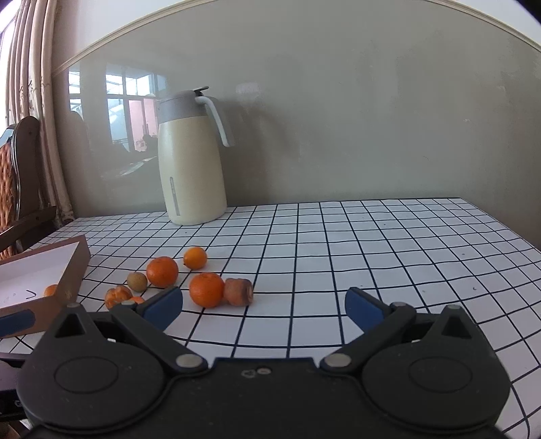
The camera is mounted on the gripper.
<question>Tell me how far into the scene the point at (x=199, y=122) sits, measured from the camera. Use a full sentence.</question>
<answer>The estimated depth of the point at (x=199, y=122) from the camera is 44.7 cm.</answer>
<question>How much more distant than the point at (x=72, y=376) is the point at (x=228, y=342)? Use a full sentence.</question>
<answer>The depth of the point at (x=228, y=342) minus the depth of the point at (x=72, y=376) comes out to 17.3 cm.</answer>
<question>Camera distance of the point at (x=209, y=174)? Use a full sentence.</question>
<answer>In camera coordinates, the point at (x=209, y=174) has a depth of 48.3 cm.</answer>
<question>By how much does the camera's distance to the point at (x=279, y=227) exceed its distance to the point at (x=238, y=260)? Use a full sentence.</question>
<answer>The additional distance from the camera to the point at (x=279, y=227), beyond the point at (x=238, y=260), is 9.8 cm.</answer>
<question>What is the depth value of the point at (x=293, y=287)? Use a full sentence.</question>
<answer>The point at (x=293, y=287) appears at a camera distance of 28.1 cm.</answer>
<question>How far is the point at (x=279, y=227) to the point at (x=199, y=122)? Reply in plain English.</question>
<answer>Straight-line distance, the point at (x=279, y=227) to the point at (x=199, y=122): 25.4 cm.</answer>
